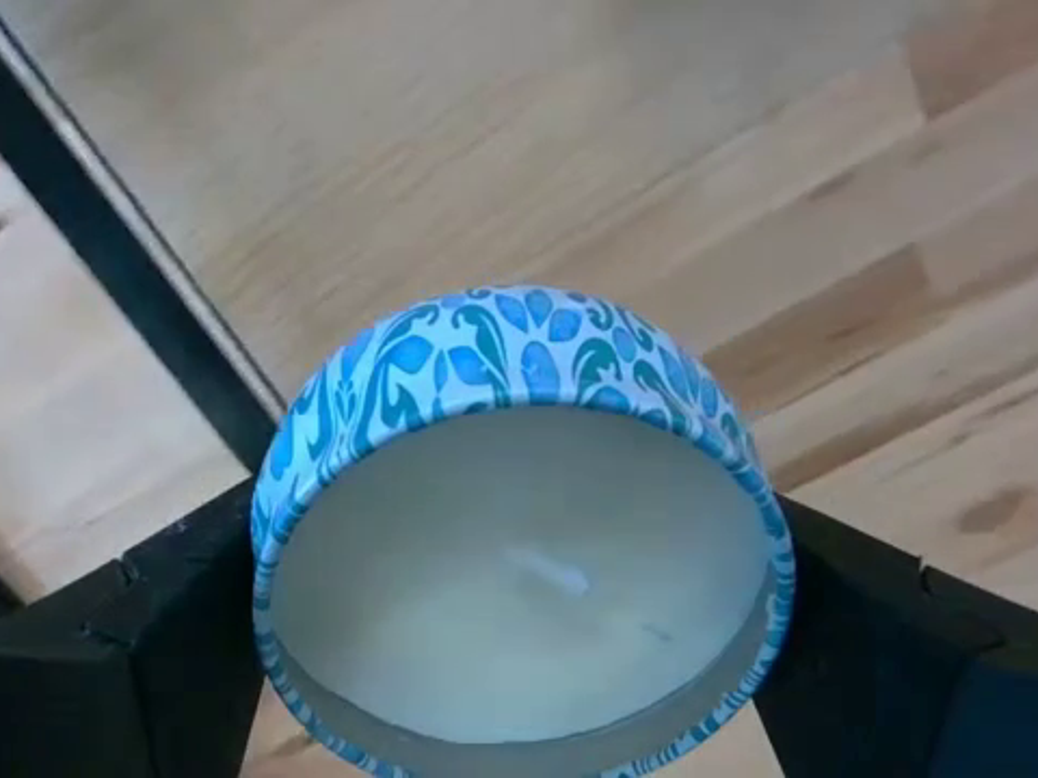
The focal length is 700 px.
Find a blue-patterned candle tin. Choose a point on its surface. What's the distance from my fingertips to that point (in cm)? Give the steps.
Where the fingertips would meet: pixel (495, 517), depth ≈ 11.0 cm
Blue-patterned candle tin: pixel (496, 349), depth ≈ 7.1 cm
Ahead = object depth − fingertip depth = 7.1 − 11.0 = -3.9 cm
Right of the fingertips ≈ -0.3 cm
Down from the fingertips ≈ -2.4 cm
Distance = √(ahead² + right² + down²) = √((-3.9)² + (-0.3)² + (-2.4)²) = 4.6 cm
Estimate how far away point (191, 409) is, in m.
0.320
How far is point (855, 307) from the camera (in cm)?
31.4
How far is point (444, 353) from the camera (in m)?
0.072
